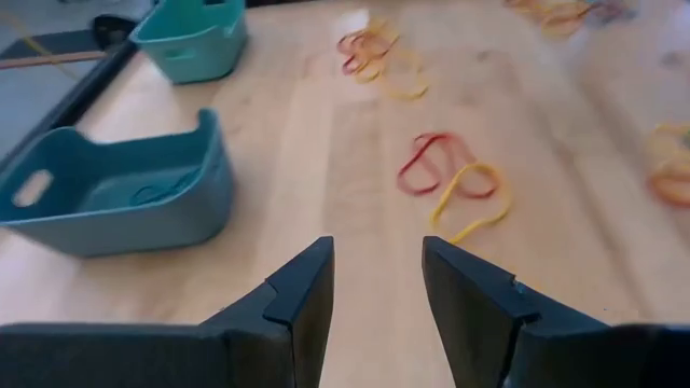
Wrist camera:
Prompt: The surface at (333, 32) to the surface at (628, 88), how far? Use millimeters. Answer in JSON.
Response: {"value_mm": 335}

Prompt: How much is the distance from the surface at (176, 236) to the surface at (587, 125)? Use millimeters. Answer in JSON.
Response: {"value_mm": 341}

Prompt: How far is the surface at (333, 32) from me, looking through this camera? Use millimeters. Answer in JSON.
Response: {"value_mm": 463}

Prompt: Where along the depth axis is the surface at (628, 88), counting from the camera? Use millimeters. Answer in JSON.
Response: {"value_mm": 320}

